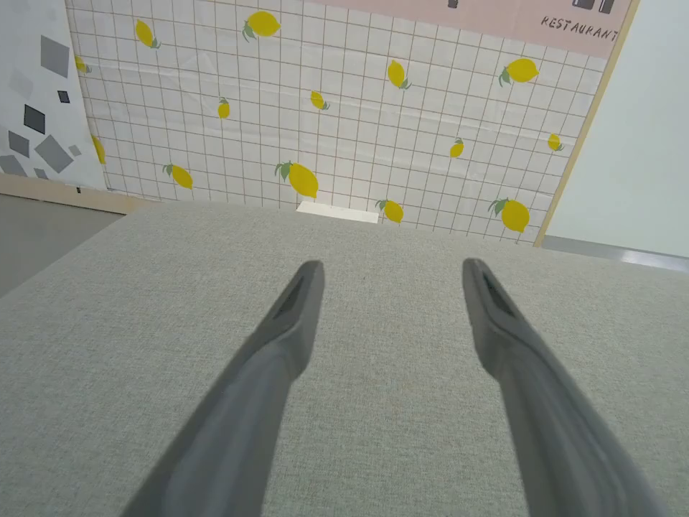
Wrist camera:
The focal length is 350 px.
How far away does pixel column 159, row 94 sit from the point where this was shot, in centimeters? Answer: 87.6 cm
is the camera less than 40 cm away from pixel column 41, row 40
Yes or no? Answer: no
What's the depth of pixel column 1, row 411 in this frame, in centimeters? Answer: 21.3 cm
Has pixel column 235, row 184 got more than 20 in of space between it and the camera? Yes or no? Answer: yes
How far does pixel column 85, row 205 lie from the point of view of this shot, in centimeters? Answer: 107.9 cm
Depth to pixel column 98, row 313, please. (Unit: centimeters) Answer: 28.1 cm
